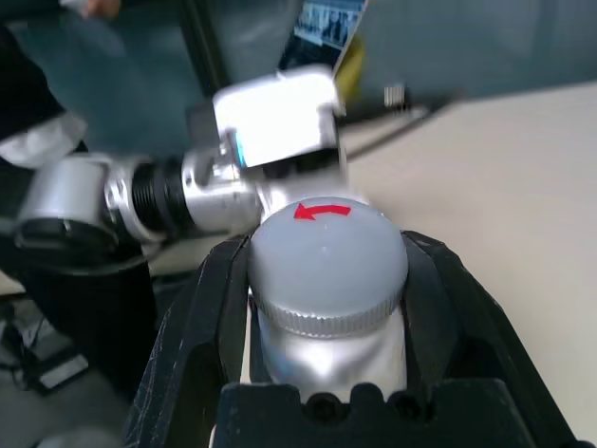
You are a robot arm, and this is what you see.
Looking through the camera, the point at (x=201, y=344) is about 0.08 m away.
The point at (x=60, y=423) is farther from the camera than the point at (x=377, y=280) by 0.78 m.
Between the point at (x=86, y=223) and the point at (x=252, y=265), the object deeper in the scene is the point at (x=86, y=223).
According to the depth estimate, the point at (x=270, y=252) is 0.13 m from the camera.
